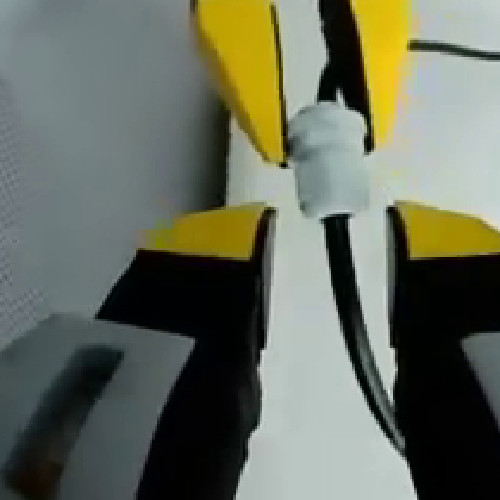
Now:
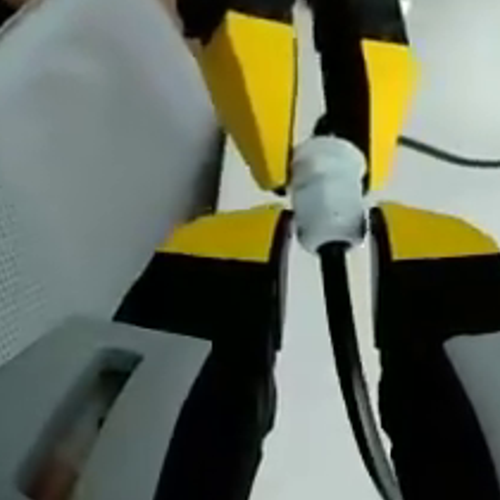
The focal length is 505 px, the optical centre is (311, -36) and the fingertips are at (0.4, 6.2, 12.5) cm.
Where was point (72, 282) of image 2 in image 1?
[90, 209]
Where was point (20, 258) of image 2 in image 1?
[38, 188]
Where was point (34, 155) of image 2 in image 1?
[43, 83]
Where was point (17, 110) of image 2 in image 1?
[20, 43]
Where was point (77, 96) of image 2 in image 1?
[78, 15]
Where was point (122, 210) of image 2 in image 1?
[136, 126]
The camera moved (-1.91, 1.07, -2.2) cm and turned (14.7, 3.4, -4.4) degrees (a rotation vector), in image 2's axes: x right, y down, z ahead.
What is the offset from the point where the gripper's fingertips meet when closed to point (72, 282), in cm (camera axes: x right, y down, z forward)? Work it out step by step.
In image 1: (90, 209)
Lens distortion: too large to triangulate
Depth by eye ≈ 22.4 cm
Right of the camera ≈ -13.7 cm
Down from the camera ≈ 18.2 cm
Offset = (right, down, depth) - fingertips = (-13.7, 18.2, 22.4) - (0.4, 6.2, 12.5) = (-14.1, 12.0, 9.9) cm
Between the fingers? no
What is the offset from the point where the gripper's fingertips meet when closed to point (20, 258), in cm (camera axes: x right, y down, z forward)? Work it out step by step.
In image 1: (38, 188)
Lens distortion: too large to triangulate
Depth by eye ≈ 20.2 cm
Right of the camera ≈ -15.5 cm
Down from the camera ≈ 15.6 cm
Offset = (right, down, depth) - fingertips = (-15.5, 15.6, 20.2) - (0.4, 6.2, 12.5) = (-15.9, 9.4, 7.7) cm
Between the fingers? no
